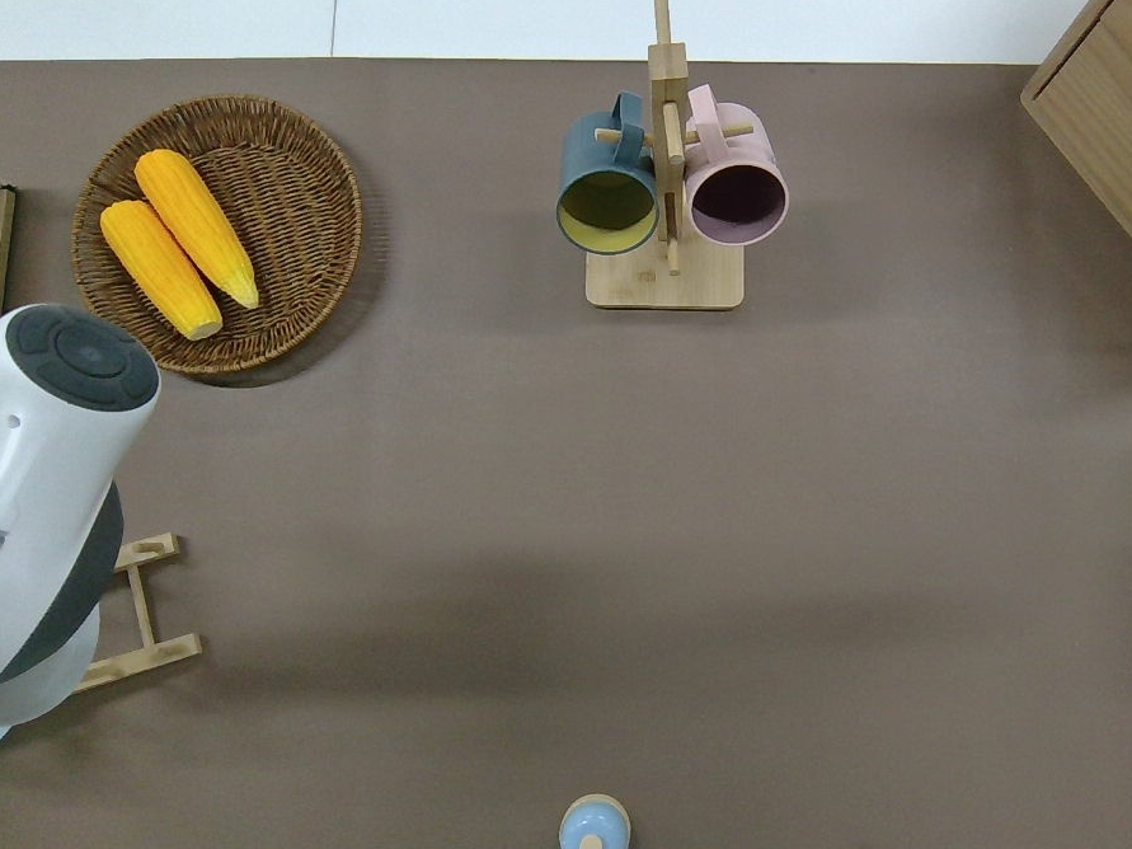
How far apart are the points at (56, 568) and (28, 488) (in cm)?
3.8
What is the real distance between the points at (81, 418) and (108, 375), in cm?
2.7
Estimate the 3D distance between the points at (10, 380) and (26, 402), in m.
0.012
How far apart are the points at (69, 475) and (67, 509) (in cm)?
1.5
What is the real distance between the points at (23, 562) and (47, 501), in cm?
2.8
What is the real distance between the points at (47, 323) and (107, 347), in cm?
2.7
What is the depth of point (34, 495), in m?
0.398
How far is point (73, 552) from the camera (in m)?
0.410
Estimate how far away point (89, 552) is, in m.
0.419
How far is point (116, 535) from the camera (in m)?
0.443
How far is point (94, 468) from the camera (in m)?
0.422
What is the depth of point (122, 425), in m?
0.429
